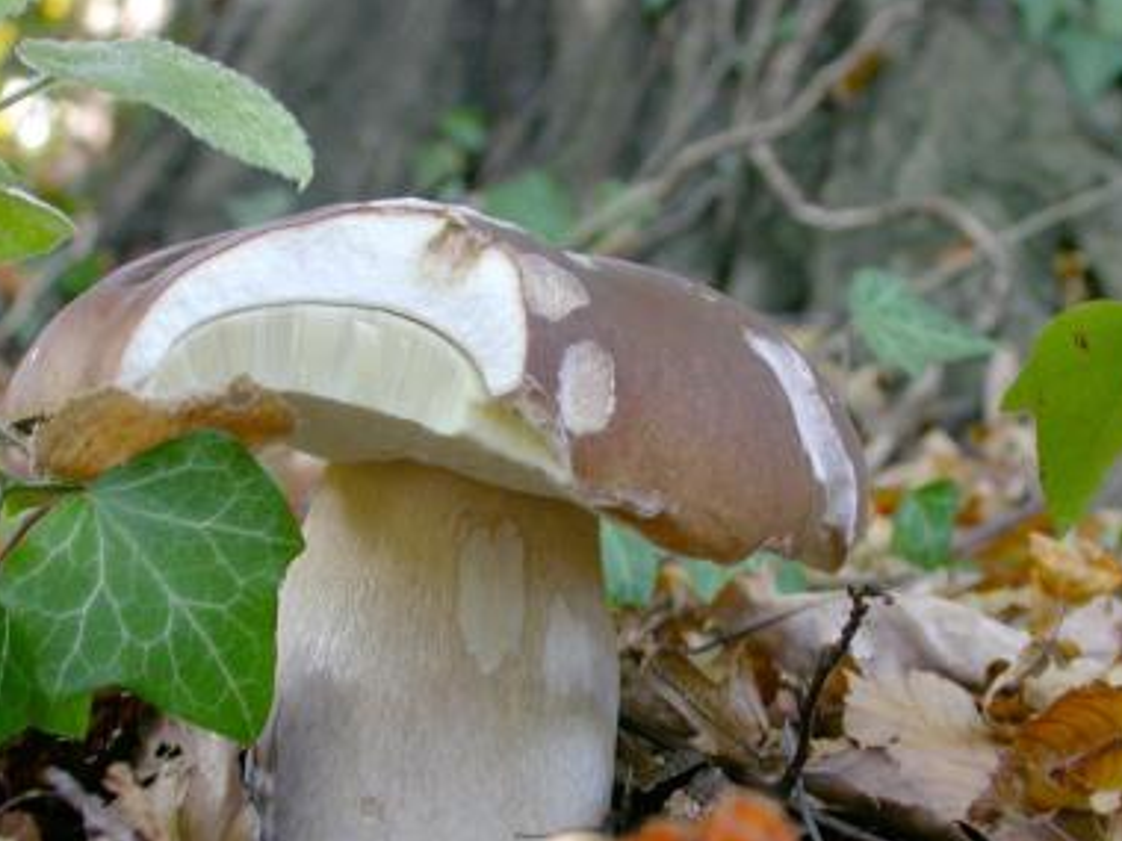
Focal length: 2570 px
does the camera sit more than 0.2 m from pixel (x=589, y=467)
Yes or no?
Yes.
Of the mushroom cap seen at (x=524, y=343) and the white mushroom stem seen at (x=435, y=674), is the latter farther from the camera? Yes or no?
Yes.
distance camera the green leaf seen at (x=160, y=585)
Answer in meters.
Roughly 0.413 m.
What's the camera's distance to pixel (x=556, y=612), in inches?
Approximately 18.4 in.
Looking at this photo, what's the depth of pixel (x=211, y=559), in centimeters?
I'd estimate 41.5 cm.
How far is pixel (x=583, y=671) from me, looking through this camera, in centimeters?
Depth: 47.1 cm.
